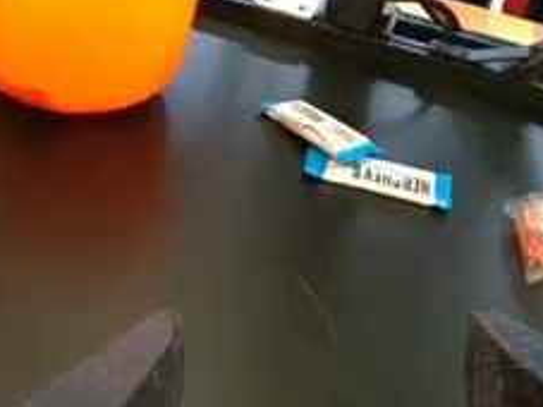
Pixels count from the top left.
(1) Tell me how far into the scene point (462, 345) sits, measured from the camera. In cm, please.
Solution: Estimated at 41.2 centimeters.
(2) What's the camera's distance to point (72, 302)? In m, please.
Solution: Close to 0.381 meters.
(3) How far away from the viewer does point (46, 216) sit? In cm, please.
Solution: It's roughly 42.5 centimeters from the lens.
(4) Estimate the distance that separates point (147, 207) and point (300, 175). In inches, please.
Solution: I'd say 4.2 inches.
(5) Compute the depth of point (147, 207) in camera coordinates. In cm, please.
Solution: About 44.9 centimeters.
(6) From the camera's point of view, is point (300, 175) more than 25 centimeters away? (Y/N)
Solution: Y
